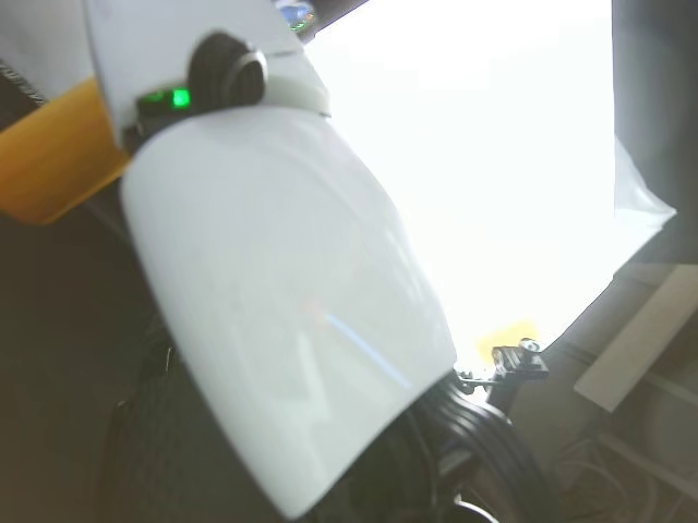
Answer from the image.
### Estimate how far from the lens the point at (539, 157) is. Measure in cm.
Roughly 49.2 centimeters.

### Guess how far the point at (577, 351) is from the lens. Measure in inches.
It's roughly 80.4 inches from the lens.

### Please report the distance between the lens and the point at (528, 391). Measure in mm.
Its depth is about 1975 millimeters.

